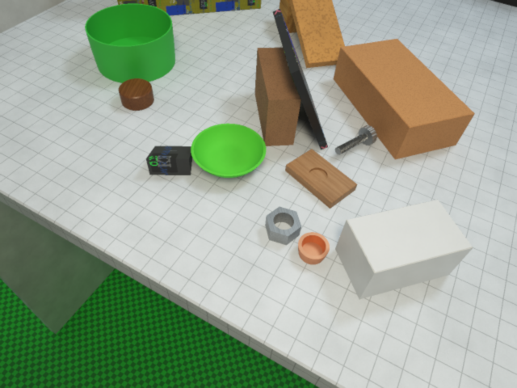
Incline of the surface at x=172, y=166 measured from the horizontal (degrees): 90
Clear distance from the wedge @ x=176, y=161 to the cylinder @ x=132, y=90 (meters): 0.07
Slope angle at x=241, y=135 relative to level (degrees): 52
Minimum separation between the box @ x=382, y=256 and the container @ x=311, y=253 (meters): 0.01
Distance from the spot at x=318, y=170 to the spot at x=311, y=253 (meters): 0.11
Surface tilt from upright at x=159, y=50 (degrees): 1
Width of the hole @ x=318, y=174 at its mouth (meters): 0.02
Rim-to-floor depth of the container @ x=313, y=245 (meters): 0.01
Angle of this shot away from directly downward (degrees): 39
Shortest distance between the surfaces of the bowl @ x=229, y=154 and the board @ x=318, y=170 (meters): 0.03
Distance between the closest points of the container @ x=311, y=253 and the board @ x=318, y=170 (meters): 0.05
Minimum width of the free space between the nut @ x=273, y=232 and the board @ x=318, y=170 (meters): 0.04
